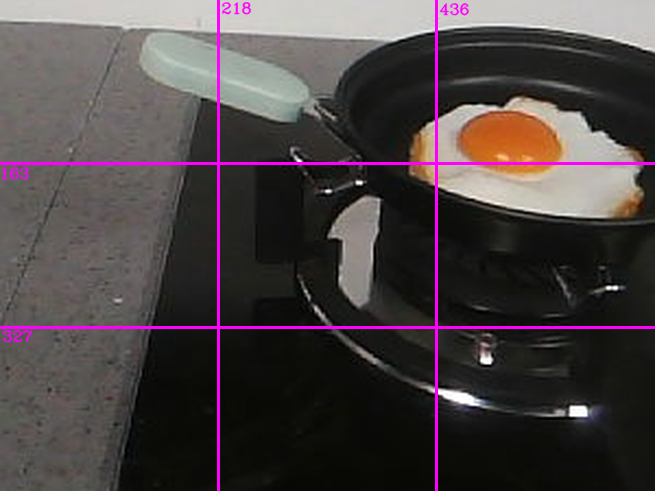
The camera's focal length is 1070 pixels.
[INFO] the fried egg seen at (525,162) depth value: 16.3 inches
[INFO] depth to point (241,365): 16.6 inches
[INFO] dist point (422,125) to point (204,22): 11.0 inches
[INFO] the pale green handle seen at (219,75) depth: 15.0 inches
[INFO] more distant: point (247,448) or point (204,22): Point (204,22)
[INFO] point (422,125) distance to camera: 18.5 inches
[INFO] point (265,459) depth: 15.1 inches
